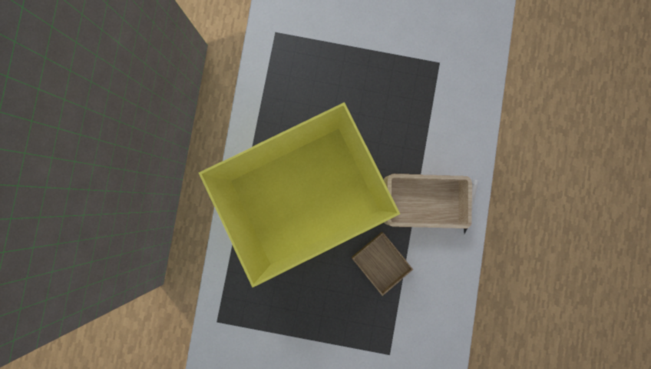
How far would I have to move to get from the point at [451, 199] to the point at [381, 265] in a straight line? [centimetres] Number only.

18.1

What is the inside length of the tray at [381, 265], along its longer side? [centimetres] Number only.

8.2

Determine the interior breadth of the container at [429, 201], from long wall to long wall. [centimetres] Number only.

7.9

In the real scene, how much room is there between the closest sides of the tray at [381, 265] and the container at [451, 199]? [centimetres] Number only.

1.7

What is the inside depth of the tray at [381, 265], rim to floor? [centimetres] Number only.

1.4

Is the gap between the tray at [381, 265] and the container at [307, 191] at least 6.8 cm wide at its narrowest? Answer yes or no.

No.

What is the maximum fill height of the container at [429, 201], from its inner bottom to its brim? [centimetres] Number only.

4.1

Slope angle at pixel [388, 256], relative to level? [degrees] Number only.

0

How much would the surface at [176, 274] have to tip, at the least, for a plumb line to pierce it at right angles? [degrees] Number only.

0

